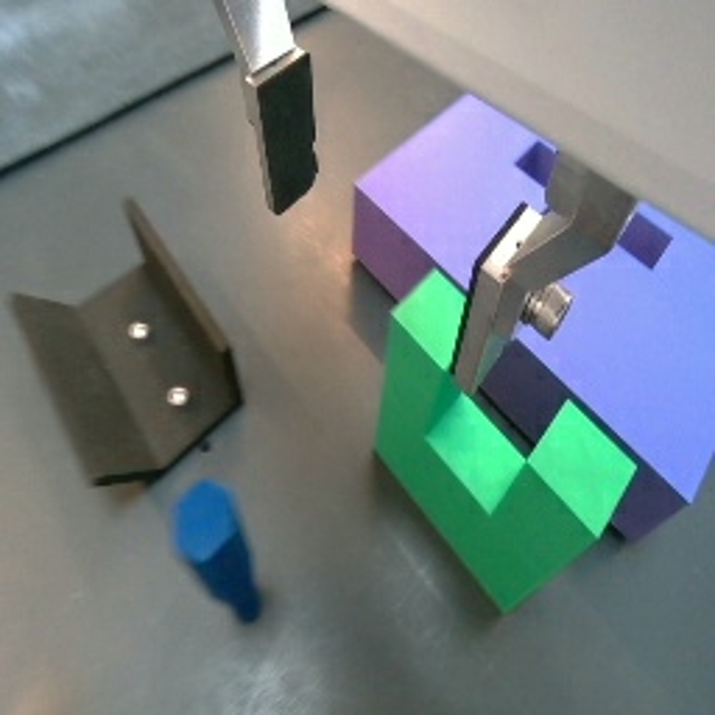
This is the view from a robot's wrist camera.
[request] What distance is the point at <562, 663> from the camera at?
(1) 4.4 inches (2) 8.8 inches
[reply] (2)
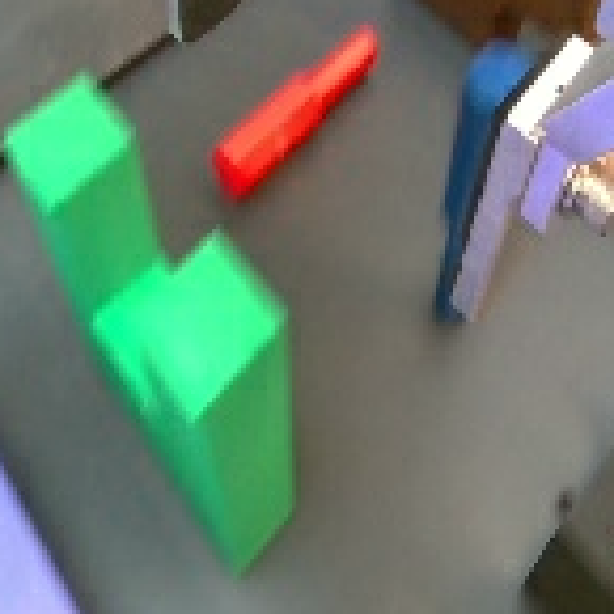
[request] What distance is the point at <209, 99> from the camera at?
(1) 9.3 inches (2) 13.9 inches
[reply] (2)
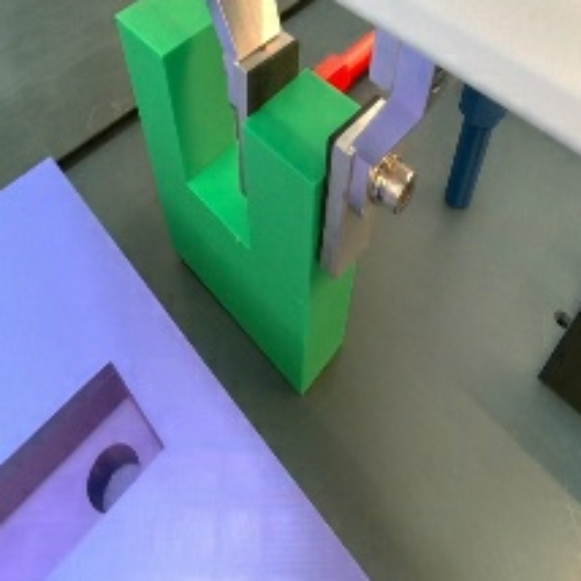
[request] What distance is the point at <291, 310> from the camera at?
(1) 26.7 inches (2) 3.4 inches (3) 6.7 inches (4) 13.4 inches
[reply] (3)
